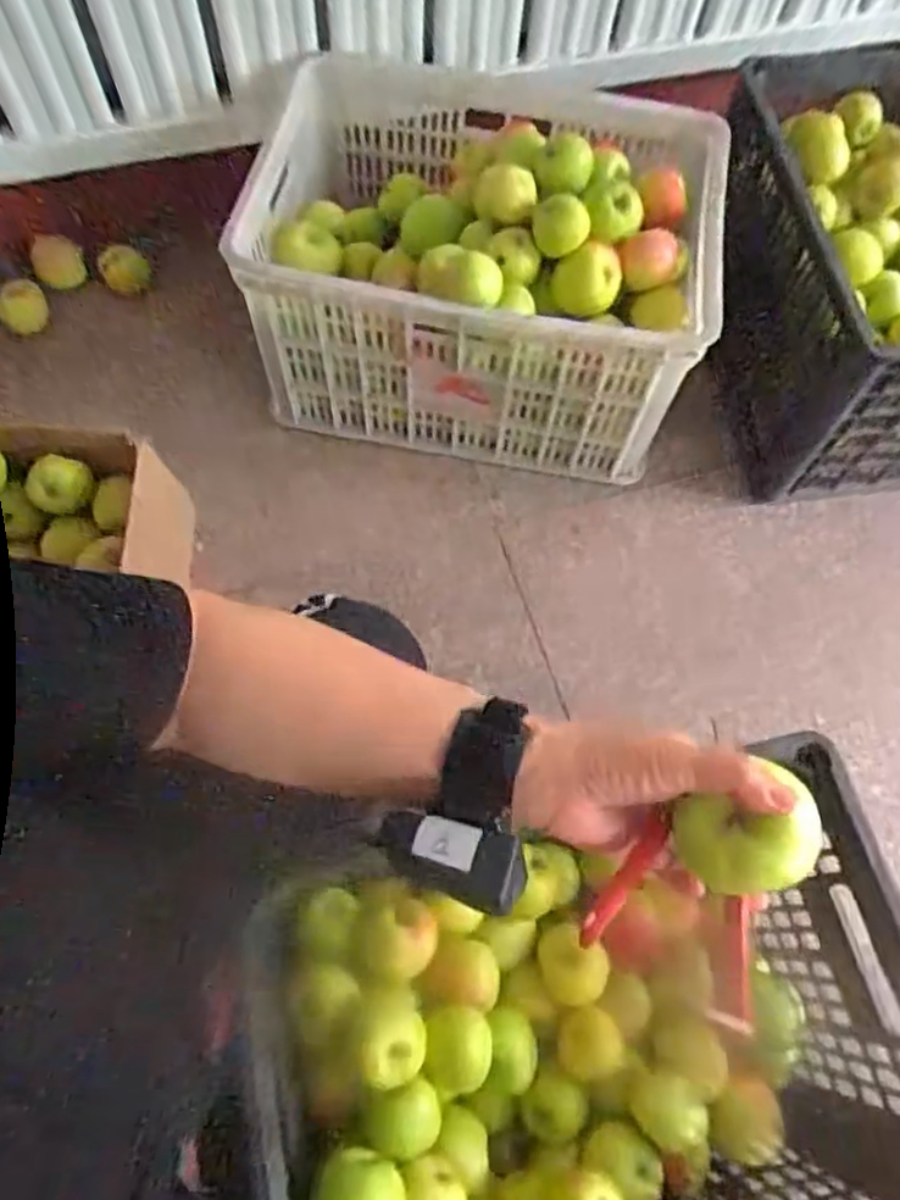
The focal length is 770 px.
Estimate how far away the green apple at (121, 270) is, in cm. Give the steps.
Edges: (97, 269), (151, 269)
Real span ≈ 8.1 cm
Apparent span = 151 − 97 = 54 px
Distance from the camera = focal length × real span ÷ apparent span = 770 × 8.1 ÷ 54 = 115.5 cm
